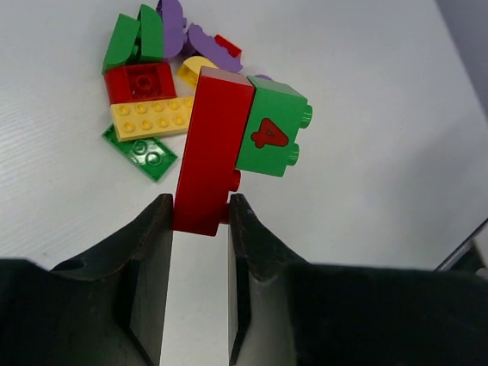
Operator: the small green brick at <123, 47>, width
Use m.
Robot: The small green brick at <123, 47>: about 0.024 meters.
Operator: Checking: how far is the green lego brick at <148, 154> from my camera right now? Use m.
Robot: Maybe 0.306 meters.
Operator: Kindly provide the distance between the small green brick at <123, 47> and the green lego brick at <148, 154>. Use m.
Robot: Approximately 0.094 meters.
